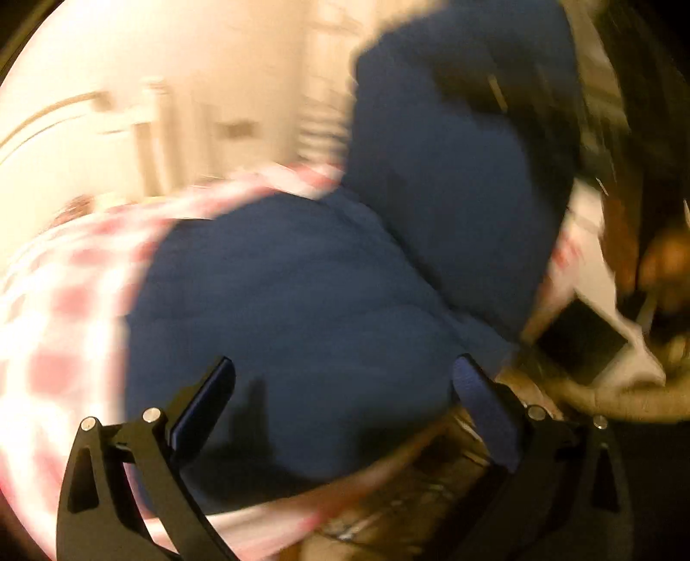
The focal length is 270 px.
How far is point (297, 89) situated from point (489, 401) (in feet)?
4.835

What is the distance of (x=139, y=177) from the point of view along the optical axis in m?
0.854

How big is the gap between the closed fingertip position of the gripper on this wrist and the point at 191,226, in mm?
279

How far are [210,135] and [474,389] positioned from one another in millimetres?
1343

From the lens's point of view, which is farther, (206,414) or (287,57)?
(287,57)

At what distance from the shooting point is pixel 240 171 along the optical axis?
1.179 meters

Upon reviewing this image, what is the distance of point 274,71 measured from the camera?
961 millimetres

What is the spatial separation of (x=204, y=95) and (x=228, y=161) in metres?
0.367

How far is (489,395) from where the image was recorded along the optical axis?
0.077 m

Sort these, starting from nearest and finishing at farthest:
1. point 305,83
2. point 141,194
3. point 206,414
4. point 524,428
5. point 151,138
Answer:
1. point 524,428
2. point 206,414
3. point 151,138
4. point 141,194
5. point 305,83

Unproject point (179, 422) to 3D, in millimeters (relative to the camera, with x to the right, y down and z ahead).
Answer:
(-53, 44, 65)

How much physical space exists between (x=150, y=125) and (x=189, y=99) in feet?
0.702

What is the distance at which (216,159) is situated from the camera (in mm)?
1071

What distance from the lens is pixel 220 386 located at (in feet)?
0.312

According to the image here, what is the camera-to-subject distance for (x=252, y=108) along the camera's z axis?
1.026 metres

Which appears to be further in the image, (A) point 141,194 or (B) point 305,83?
(B) point 305,83

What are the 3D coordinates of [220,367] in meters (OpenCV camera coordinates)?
(-0.051, 0.035, 0.098)

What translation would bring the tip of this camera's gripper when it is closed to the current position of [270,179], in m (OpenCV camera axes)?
(-0.168, -0.271, 0.426)

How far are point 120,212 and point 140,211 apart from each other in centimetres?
4.7

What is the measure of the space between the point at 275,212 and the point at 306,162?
92.6cm

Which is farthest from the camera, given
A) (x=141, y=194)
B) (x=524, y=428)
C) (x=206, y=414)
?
(x=141, y=194)

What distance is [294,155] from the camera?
129.8cm

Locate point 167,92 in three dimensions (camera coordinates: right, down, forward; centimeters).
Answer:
(-77.8, -84.0, 74.1)

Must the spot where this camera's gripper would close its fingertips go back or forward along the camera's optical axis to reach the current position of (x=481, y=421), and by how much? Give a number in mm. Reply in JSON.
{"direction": "back", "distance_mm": 50}

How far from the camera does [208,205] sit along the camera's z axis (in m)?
0.450

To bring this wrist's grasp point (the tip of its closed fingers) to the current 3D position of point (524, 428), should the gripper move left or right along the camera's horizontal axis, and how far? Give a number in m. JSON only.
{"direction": "right", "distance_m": 0.055}

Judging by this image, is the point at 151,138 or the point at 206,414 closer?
the point at 206,414
